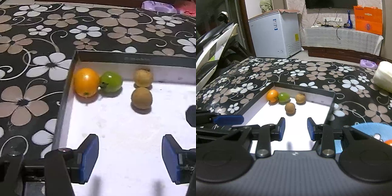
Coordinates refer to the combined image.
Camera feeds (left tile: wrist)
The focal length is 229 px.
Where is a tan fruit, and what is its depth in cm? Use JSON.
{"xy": [143, 77], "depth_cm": 28.8}
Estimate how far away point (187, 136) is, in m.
0.25
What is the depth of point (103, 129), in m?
0.24
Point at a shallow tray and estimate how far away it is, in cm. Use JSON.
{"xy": [143, 59], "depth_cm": 29.4}
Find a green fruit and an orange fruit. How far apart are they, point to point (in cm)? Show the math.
Green fruit: at (111, 82), depth ≈ 27.2 cm
Orange fruit: at (86, 81), depth ≈ 25.7 cm
Offset in the image plane ≈ 2.8 cm
Depth offset = 27.2 - 25.7 = 1.5 cm
Straight-line distance = √(offset in the image plane² + depth offset²) = √(2.8² + 1.5²) = 3.2 cm
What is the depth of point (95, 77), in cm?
26.4
